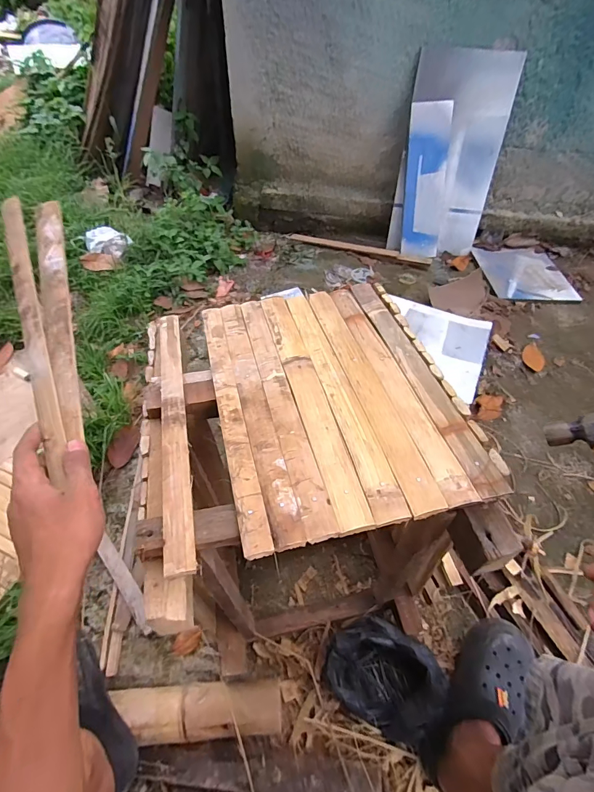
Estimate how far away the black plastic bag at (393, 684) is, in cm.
67.1
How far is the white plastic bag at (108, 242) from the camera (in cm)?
148.3
